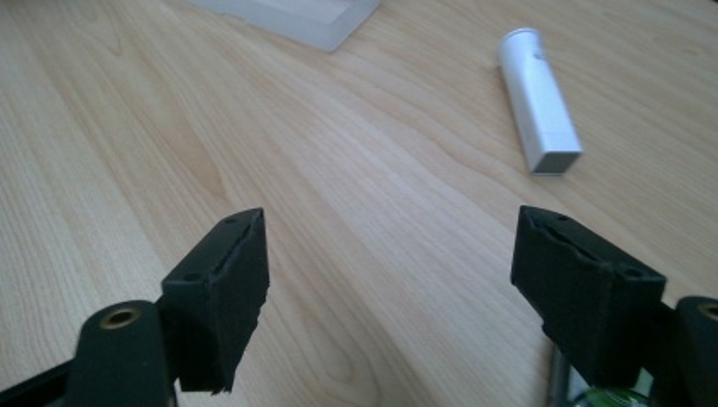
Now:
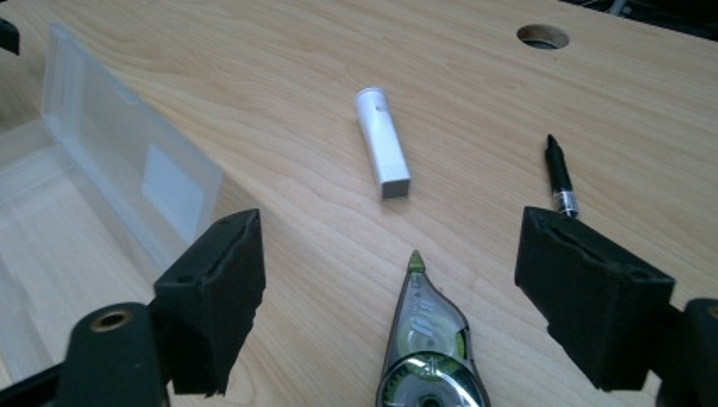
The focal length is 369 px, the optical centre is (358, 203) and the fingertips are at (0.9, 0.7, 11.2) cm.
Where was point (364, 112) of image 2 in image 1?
[515, 59]
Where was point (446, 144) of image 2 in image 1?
[608, 115]
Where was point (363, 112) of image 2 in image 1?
[513, 59]
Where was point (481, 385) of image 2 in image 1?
out of view
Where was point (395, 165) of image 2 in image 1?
[559, 132]
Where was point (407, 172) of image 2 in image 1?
[576, 142]
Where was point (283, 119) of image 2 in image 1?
[401, 55]
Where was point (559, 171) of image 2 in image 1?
out of view
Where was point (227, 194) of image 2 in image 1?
[337, 137]
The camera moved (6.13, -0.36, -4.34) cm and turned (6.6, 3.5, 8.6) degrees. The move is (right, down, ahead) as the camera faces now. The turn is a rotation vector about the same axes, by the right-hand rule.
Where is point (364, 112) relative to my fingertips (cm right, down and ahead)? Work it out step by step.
Match in image 1: (515, 59)
Lens distortion: small
Without the rotation = (515, 59) rotated by (-6.6, -3.5, -8.6) degrees = (465, 90)
Disparity in x = 465 − 364 = 101 px
Pixels from centre = 465 − 358 = 107 px
Depth = (focal length × move right − pixels from centre × move ahead) / disparity = (369 × 6.13 − 107 × (-4.34)) / 101 = (2261.97 − (-464.38)) / 101 = 2726.35 / 101 = 27.0 cm
Right of the camera = (x − centre x) × depth / focal length = (364 − 358) × 27.0 / 369 = 0.4 cm
Down from the camera = (y − centre y) × depth / focal length = (112 − 203) × 27.0 / 369 = -6.7 cm
From the fingertips = (right, down, depth) − fingertips = (0.4, -6.7, 27.0) − (0.9, 0.7, 11.2) = (-0.5, -7.4, 15.8) cm
Is that point where the fingertips would close? no
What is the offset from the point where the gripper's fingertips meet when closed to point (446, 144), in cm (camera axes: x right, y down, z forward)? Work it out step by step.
Match in image 1: (608, 115)
Lens distortion: small
Without the rotation = (608, 115) rotated by (-6.6, -3.5, -8.6) degrees = (559, 129)
Disparity in x = 559 − 446 = 113 px
Pixels from centre = 559 − 358 = 201 px
Depth = (focal length × move right − pixels from centre × move ahead) / disparity = (369 × 6.13 − 201 × (-4.34)) / 113 = (2261.97 − (-872.34)) / 113 = 3134.31 / 113 = 27.7 cm
Right of the camera = (x − centre x) × depth / focal length = (446 − 358) × 27.7 / 369 = 6.6 cm
Down from the camera = (y − centre y) × depth / focal length = (144 − 203) × 27.7 / 369 = -4.4 cm
From the fingertips = (right, down, depth) − fingertips = (6.6, -4.4, 27.7) − (0.9, 0.7, 11.2) = (5.7, -5.1, 16.5) cm
Is that point where the fingertips would close? no
